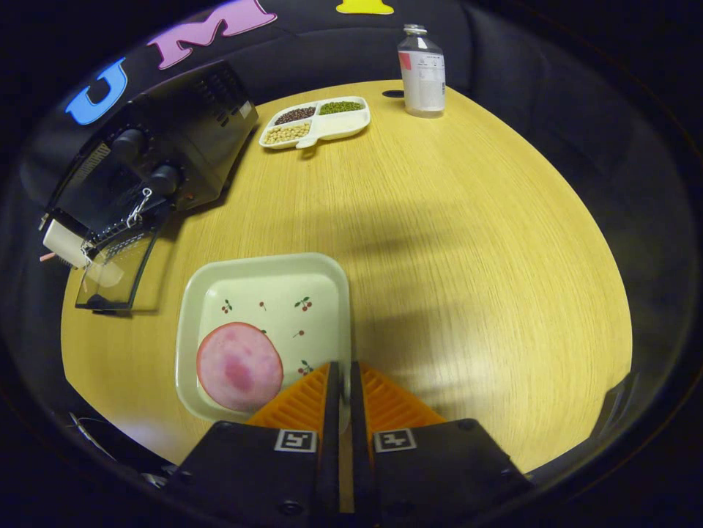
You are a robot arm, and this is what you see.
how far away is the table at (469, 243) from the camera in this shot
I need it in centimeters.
Its depth is about 18.2 cm.
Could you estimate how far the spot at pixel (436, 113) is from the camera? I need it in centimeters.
I'd say 26.4 cm.
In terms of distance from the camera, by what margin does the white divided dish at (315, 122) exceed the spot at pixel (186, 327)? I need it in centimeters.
That's about 11.4 cm.
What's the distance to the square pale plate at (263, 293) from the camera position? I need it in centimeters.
That's 18.3 cm.
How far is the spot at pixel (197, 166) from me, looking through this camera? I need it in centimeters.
The spot at pixel (197, 166) sits about 18.7 cm away.
